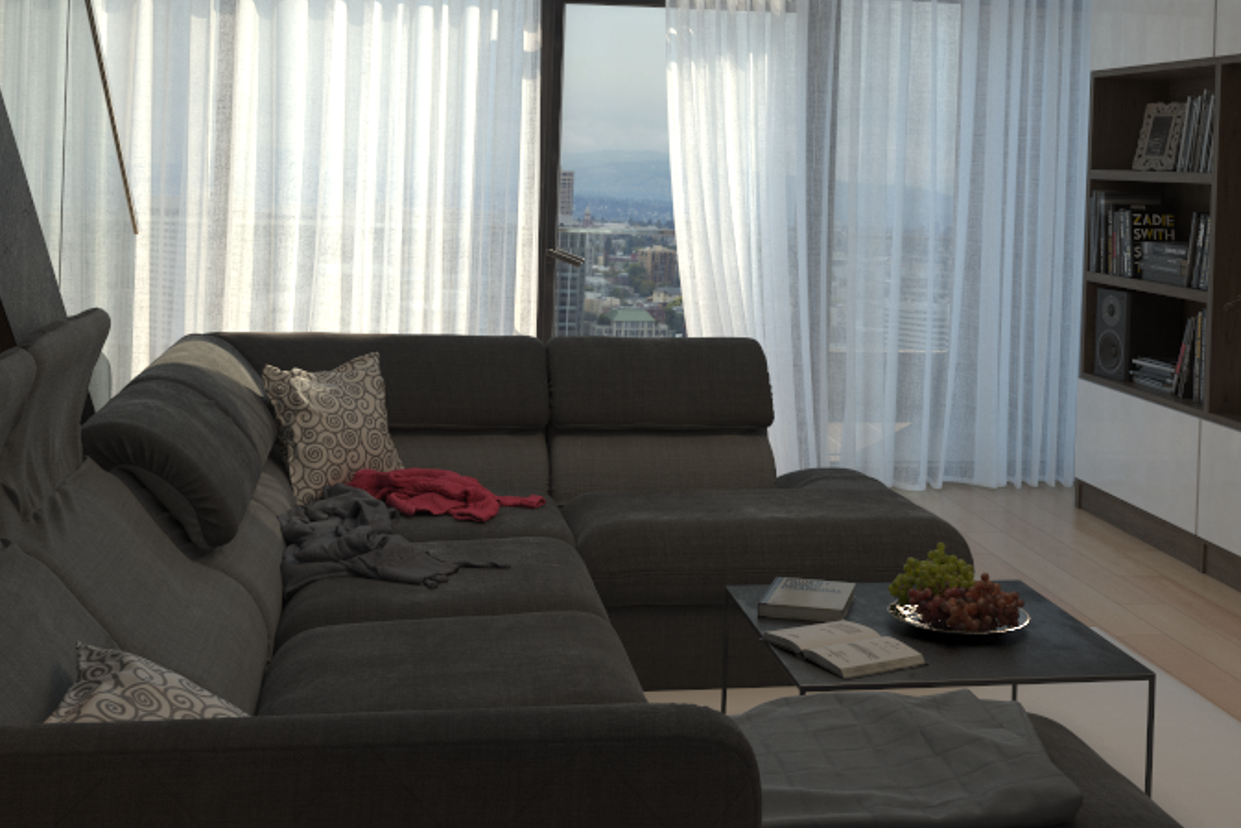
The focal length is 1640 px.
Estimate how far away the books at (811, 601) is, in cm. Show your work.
Endpoints: (761, 596), (850, 603)
Real span ~ 19.1 cm
Span in pixels = sqrt((850 - 761)**2 + (603 - 596)**2) = 89 px
Distance = focal length * real span / span in pixels = 1640 * 19.1 / 89 = 352.0 cm
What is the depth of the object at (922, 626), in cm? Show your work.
Endpoints: (888, 613), (1030, 620)
Real span ~ 29.6 cm
Span in pixels = sqrt((1030 - 888)**2 + (620 - 613)**2) = 142 px
Distance = focal length * real span / span in pixels = 1640 * 29.6 / 142 = 341.9 cm
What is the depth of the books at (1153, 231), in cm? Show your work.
Endpoints: (1143, 206), (1143, 275)
Real span ~ 25.6 cm
Span in pixels = 275 - 206 = 69 px
Distance = focal length * real span / span in pixels = 1640 * 25.6 / 69 = 608.5 cm
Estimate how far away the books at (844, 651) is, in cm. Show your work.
Endpoints: (765, 634), (924, 663)
Real span ~ 31.6 cm
Span in pixels = sqrt((924 - 765)**2 + (663 - 634)**2) = 162 px
Distance = focal length * real span / span in pixels = 1640 * 31.6 / 162 = 319.9 cm
